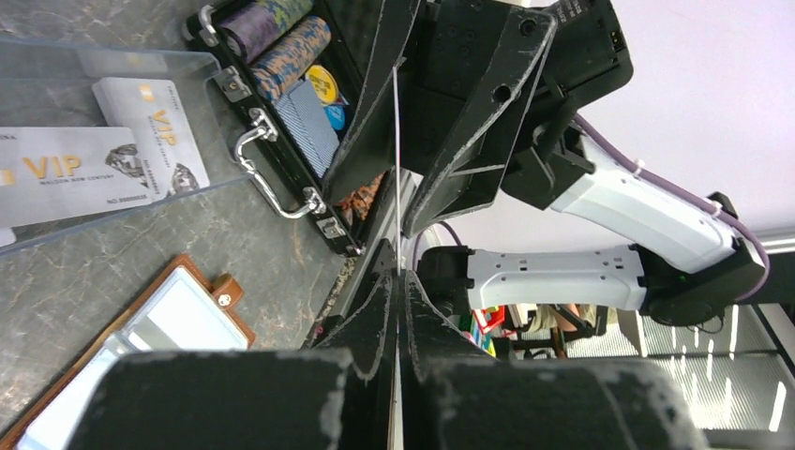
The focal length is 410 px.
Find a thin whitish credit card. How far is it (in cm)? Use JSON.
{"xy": [70, 168], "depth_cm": 25.3}
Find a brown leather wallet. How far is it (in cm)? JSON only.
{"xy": [224, 288], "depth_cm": 32.8}
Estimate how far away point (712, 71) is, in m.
0.593
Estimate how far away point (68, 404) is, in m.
0.227
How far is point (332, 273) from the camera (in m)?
0.501
